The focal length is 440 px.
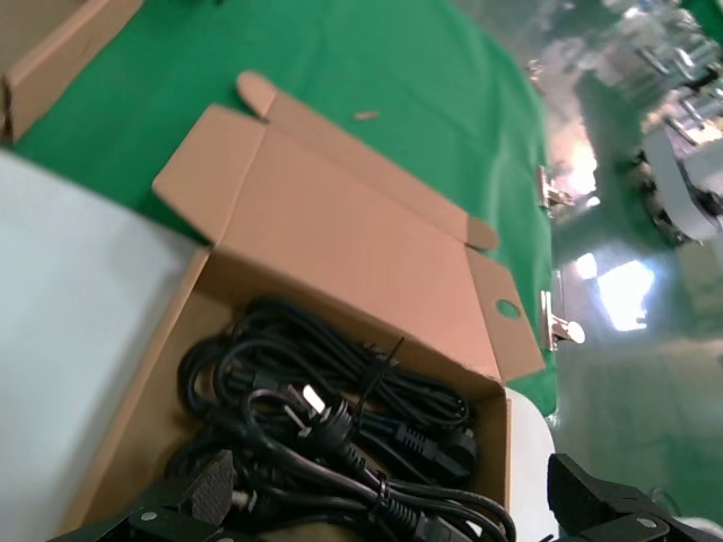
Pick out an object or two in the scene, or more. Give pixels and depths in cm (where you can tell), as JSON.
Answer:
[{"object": "full box", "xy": [340, 237], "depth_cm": 33.7}, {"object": "cords", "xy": [337, 392]}]

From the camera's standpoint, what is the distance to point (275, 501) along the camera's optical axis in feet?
0.755

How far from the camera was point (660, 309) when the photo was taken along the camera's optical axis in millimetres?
2576

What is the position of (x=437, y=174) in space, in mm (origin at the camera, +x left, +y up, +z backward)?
(-84, 113, -503)

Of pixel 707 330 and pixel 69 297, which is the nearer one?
pixel 69 297

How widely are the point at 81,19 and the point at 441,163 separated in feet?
1.183

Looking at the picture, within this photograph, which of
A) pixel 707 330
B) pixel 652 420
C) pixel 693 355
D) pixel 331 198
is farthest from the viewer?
pixel 707 330

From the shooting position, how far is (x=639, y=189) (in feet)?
10.103

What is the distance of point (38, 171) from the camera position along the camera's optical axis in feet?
0.864

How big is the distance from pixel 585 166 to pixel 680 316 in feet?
3.573

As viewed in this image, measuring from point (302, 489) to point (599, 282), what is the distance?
2.456 m

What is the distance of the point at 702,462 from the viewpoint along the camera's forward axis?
7.193 feet

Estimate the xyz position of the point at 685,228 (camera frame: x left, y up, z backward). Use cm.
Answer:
(-204.3, 28.7, -278.4)

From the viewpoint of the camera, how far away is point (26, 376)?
223 millimetres

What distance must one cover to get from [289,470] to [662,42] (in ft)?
22.350

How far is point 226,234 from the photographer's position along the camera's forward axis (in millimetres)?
266

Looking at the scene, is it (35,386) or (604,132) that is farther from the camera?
(604,132)

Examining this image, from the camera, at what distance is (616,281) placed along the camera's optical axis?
2.424m
